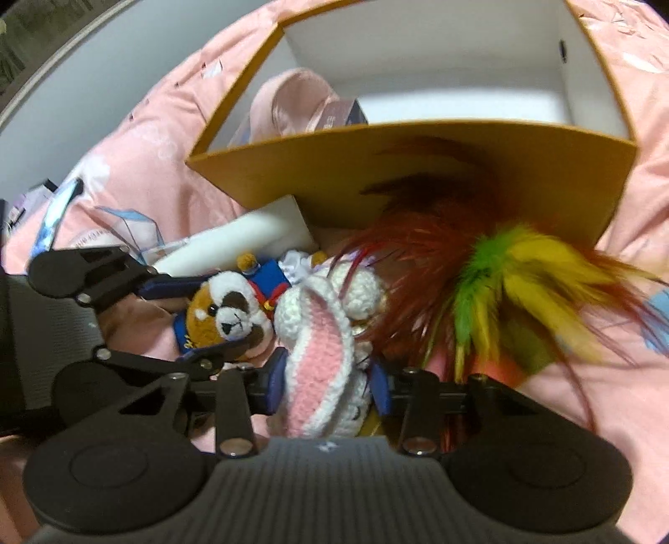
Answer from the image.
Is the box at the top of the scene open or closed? Open at the top
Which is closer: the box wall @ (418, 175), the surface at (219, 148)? The box wall @ (418, 175).
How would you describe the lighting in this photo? Soft and fairly dim
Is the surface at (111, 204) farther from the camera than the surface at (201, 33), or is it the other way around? The surface at (201, 33).
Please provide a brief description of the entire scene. A box with a white interior and a yellowish-brown exterior rests on pink patterned fabric. In front of it lie several small items, including a brown and white plush animal, a white crocheted toy with a pink ear, a white cylindrical object and a bundle of colourful feathers. Black gripper fingers with blue parts extend into the lower part of the view.
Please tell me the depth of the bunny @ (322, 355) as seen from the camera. 4.4 inches.
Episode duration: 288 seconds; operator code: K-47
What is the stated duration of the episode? The stated duration of the episode is 288 seconds.
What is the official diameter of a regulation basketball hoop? 18 inches (about 46 cm)
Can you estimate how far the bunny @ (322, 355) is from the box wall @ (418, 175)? 4.2 inches.
